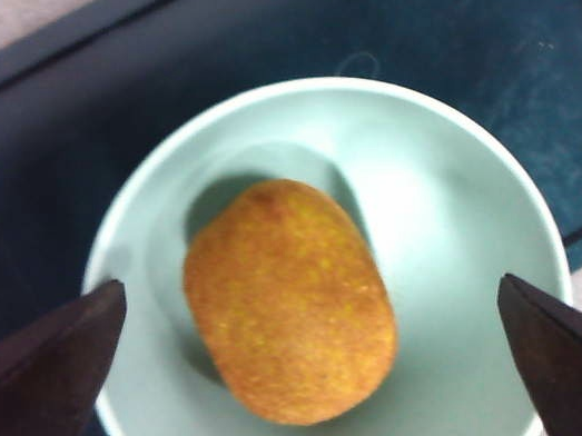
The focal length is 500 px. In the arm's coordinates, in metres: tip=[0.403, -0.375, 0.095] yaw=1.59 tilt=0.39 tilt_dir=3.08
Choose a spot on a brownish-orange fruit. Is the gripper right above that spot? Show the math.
Brownish-orange fruit: pixel (289, 301)
Spot straight below the gripper: (315, 277)
Offset right in the picture ≈ -0.007 m
Offset up in the picture ≈ -0.007 m
Picture right, in the arm's axes = (cos(yaw), sin(yaw)) = (cos(1.59), sin(1.59)) = (-0.019, 1.000)
Picture up, in the arm's axes = (-sin(yaw), cos(yaw)) = (-1.000, -0.019)
Move = offset right × picture right + offset up × picture up = -0.007 × (-0.019, 1.000) + (-0.007) × (-1.000, -0.019) = (0.007, -0.007) m
Target = tip + move = (0.403, -0.375) + (0.007, -0.007) = (0.410, -0.382) m
Distance to move = √(0.007² + (-0.007)²) = 0.010 m
Lined up (within 0.02 m)? 0.010 < 0.02, so yes
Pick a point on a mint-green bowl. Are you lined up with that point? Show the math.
Mint-green bowl: pixel (441, 202)
Spot straight below the gripper: (315, 277)
Offset right in the picture ≈ 0.045 m
Offset up in the picture ≈ 0.019 m
Picture right, in the arm's axes = (cos(yaw), sin(yaw)) = (cos(1.59), sin(1.59)) = (-0.019, 1.000)
Picture up, in the arm's axes = (-sin(yaw), cos(yaw)) = (-1.000, -0.019)
Move = offset right × picture right + offset up × picture up = 0.045 × (-0.019, 1.000) + 0.019 × (-1.000, -0.019) = (-0.020, 0.045) m
Target = tip + move = (0.403, -0.375) + (-0.020, 0.045) = (0.383, -0.330) m
Distance to move = √((-0.020)² + 0.045²) = 0.049 m
Lined up (within 0.02 m)? 0.049 ≥ 0.02, so no
